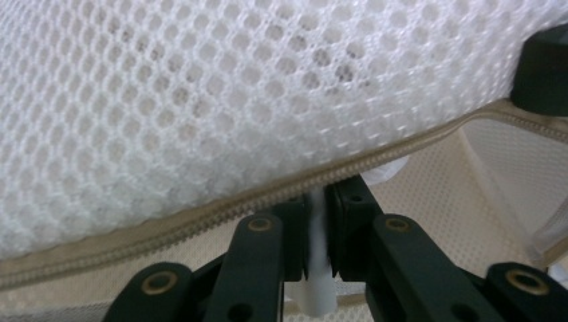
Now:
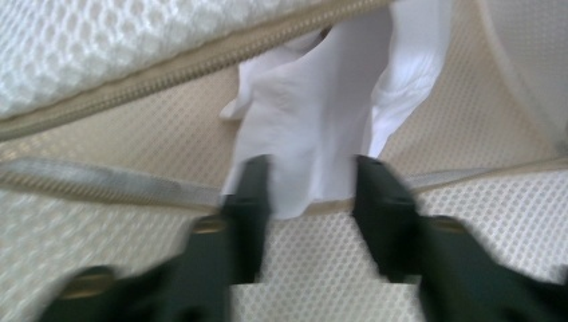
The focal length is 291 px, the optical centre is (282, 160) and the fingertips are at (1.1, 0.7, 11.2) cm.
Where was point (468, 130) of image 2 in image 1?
[439, 224]
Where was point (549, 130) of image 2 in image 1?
[520, 233]
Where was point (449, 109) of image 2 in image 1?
[421, 200]
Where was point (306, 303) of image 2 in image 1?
out of view
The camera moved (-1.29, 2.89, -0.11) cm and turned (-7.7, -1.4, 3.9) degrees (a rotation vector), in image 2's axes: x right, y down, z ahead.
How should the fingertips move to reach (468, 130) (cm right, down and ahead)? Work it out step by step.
In image 1: (439, 224)
Lens distortion: small
Corrected for the turn = (439, 224) rotated by (7.7, 1.4, -3.9) degrees = (448, 174)
Shift in y = 174 - 130 = 44 px
Pixels from centre = 174 - 160 = 14 px
Depth = (focal length * move down - pixels from centre * move ahead) / shift = (291 * 2.89 - 14 * (-0.11)) / 44 = (840.99 - (-1.54)) / 44 = 842.53 / 44 = 19.1 cm
Right of the camera = (x - centre x) * depth / focal length = (468 - 282) * 19.1 / 291 = 12.2 cm
Down from the camera = (y - centre y) * depth / focal length = (130 - 160) * 19.1 / 291 = -2.0 cm
From the fingertips = (right, down, depth) - fingertips = (12.2, -2.0, 19.1) - (1.1, 0.7, 11.2) = (11.1, -2.7, 7.9) cm
Would the fingertips close on that exact spot? no
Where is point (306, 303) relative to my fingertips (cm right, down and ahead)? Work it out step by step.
In image 1: out of view, so can't triangulate
Depth by eye ≈ 14.2 cm
Right of the camera = (x - centre x) * depth / focal length = (306 - 282) * 14.2 / 291 = 1.2 cm
Down from the camera = (y - centre y) * depth / focal length = (303 - 160) * 14.2 / 291 = 7.0 cm
From the fingertips = (right, down, depth) - fingertips = (1.2, 7.0, 14.2) - (1.1, 0.7, 11.2) = (0.1, 6.3, 3.0) cm
Would the fingertips close on that exact spot? no
